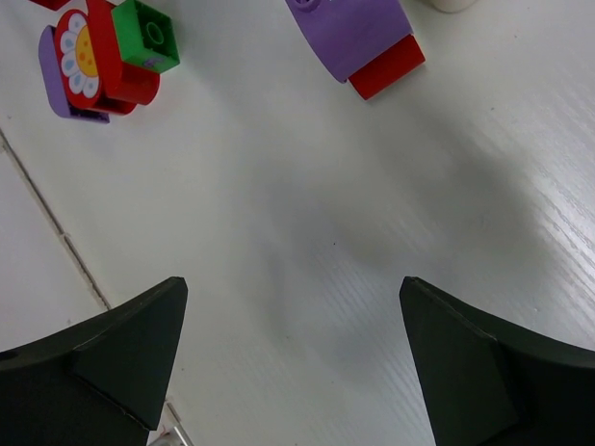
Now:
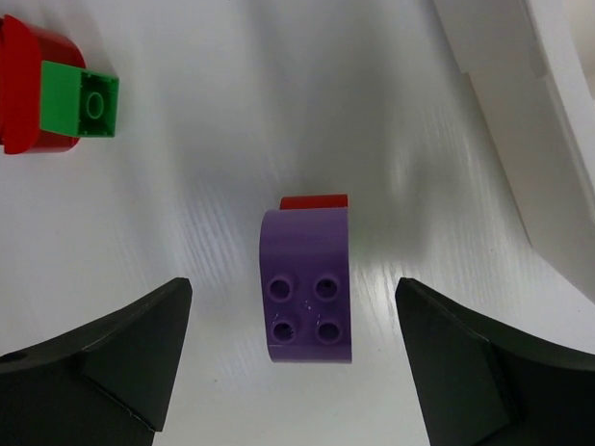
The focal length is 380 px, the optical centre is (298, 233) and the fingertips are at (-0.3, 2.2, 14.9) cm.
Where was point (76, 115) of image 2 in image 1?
[141, 37]
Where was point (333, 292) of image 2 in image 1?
out of view
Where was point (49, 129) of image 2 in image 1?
[128, 59]
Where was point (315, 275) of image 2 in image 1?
out of view
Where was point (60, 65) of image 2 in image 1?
[120, 5]
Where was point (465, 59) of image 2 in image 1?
out of view
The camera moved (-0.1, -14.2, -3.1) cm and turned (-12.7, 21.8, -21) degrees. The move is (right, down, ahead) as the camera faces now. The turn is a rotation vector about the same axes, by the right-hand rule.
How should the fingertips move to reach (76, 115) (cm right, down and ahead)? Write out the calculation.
Same point in image 1: (141, 37)
Lens distortion: small
With the camera's turn undone = (141, 37) rotated by (12.7, -21.8, 21) degrees = (26, -264)
Shift in y = -264 - 115 = -379 px
Pixels from centre = -264 - 233 = -497 px
Depth = (focal length * move down - pixels from centre * move ahead) / shift = (380 * (-14.2) - (-497) * (-3.1)) / (-379) = (-5396 - 1540.7) / (-379) = -6936.7 / (-379) = 18.3 cm
Right of the camera ≈ -10.8 cm
Down from the camera ≈ -5.8 cm
From the fingertips = (right, down, depth) - fingertips = (-10.8, -5.8, 18.3) - (-0.3, 2.2, 14.9) = (-10.5, -8.0, 3.4) cm
Is that point where the fingertips would close? no
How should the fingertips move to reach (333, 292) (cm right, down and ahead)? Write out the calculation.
Same point in image 1: out of view, so can't triangulate
Estimated depth ≈ 13.3 cm
Right of the camera = (x - centre x) * depth / focal length = (333 - 298) * 13.3 / 380 = 1.2 cm
Down from the camera = (y - centre y) * depth / focal length = (292 - 233) * 13.3 / 380 = 2.1 cm
From the fingertips = (right, down, depth) - fingertips = (1.2, 2.1, 13.3) - (-0.3, 2.2, 14.9) = (1.5, -0.1, -1.6) cm
Is that point where the fingertips would close? maybe
